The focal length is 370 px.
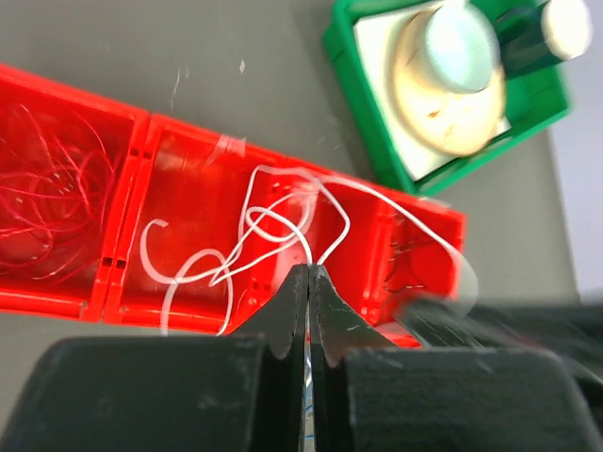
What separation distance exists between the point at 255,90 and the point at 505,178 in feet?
1.414

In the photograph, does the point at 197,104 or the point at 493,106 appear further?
the point at 493,106

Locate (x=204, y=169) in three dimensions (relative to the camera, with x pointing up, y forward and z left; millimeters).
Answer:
(59, 382, 105)

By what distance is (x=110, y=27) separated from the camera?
0.356 metres

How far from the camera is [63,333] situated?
0.332m

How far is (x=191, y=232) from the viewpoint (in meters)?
0.381

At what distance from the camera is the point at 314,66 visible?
1.482 feet

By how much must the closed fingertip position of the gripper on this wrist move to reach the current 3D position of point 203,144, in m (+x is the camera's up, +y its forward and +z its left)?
(0.091, 0.171, 0.091)

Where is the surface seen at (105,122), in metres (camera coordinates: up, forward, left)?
(0.084, 0.295, 0.162)

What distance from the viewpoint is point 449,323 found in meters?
0.178

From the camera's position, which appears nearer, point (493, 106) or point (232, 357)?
point (232, 357)

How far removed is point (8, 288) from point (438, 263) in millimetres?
430

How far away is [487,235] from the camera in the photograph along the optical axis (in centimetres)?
57.7

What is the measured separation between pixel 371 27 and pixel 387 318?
37.2 cm

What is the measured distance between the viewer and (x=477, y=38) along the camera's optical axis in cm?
47.0

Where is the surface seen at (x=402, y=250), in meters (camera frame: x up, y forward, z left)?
(-0.033, 0.498, -0.130)

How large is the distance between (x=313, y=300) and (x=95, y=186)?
1.001 ft

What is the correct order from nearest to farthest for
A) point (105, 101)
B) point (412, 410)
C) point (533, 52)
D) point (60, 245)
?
point (412, 410) < point (105, 101) < point (60, 245) < point (533, 52)

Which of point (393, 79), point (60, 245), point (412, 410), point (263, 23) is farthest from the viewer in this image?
point (393, 79)

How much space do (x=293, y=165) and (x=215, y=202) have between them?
0.100m

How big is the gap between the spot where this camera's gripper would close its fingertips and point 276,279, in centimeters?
19.4

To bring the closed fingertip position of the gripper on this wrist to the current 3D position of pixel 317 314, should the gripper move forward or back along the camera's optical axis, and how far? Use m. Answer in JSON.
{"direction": "back", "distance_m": 0.056}

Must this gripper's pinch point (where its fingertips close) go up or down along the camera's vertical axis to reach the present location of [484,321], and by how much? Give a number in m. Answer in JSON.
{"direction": "down", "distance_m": 0.026}

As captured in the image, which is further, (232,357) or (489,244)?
(489,244)

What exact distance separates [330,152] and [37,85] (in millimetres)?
297

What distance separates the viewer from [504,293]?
0.591 metres

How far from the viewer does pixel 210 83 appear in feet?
1.300
